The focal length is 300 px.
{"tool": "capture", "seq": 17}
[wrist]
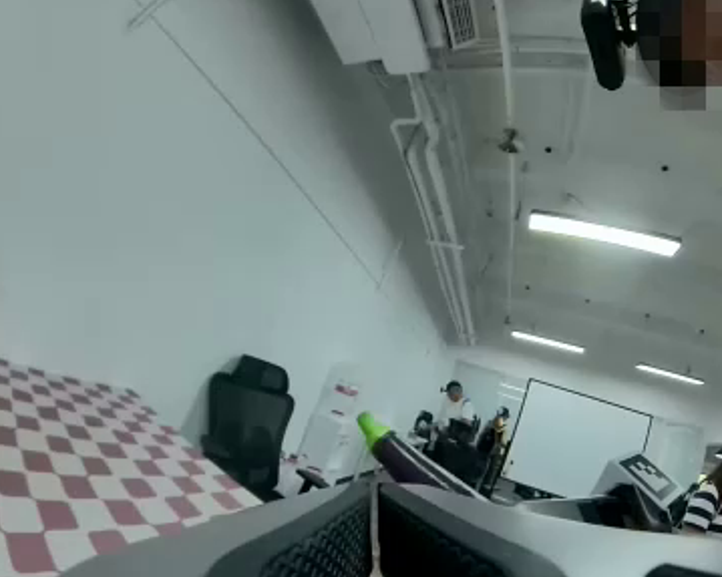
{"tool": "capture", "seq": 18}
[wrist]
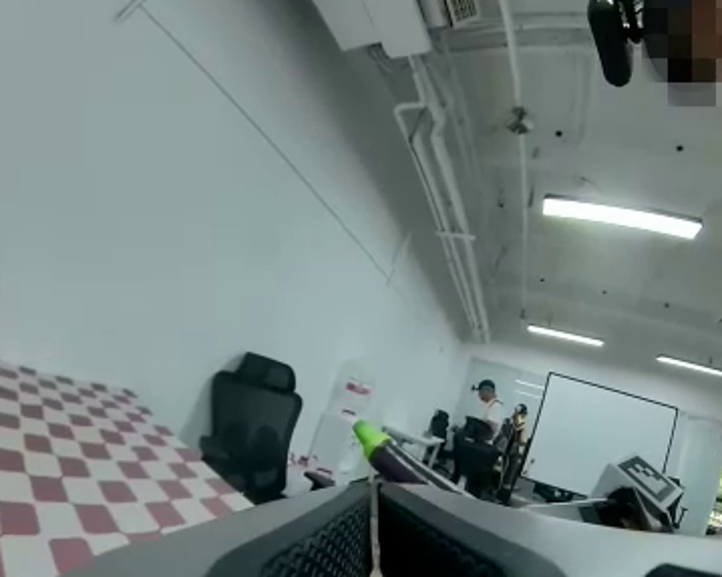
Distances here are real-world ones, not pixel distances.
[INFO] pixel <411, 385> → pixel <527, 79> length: 2.94 m
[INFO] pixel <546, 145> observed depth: 2.11 m
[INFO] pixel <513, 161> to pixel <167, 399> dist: 2.97 m
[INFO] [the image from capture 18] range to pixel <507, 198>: 2.80 m
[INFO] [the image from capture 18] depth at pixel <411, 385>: 3.16 m
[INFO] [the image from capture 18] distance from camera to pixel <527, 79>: 1.75 m
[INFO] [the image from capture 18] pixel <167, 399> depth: 1.16 m
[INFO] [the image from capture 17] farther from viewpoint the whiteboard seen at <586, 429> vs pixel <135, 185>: the whiteboard seen at <586, 429>
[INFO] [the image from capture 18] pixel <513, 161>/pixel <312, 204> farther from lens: pixel <513, 161>
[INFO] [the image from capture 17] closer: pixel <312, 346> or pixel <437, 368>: pixel <312, 346>
